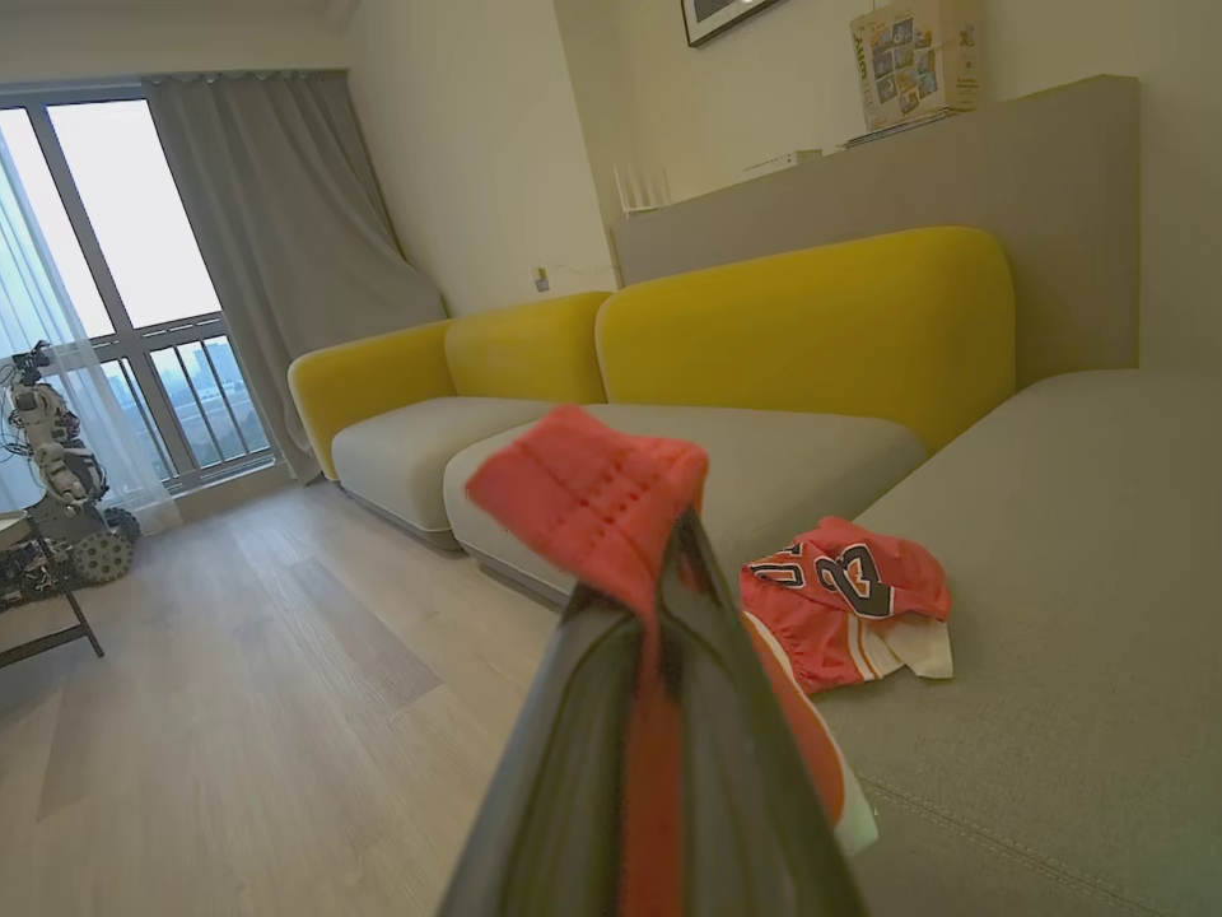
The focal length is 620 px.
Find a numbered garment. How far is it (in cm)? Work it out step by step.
Position in the image: (843, 594)
Endpoints: (837, 519), (855, 683)
Size in pixels = sqrt((855 - 837)**2 + (683 - 519)**2) = 165 px
True size ~ 13.5 cm
Distance from the camera = focal length * true size / size in pixels = 620 * 13.5 / 165 = 50.7 cm
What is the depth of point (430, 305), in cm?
350.2
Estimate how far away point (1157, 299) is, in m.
1.244
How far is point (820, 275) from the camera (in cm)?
131.5
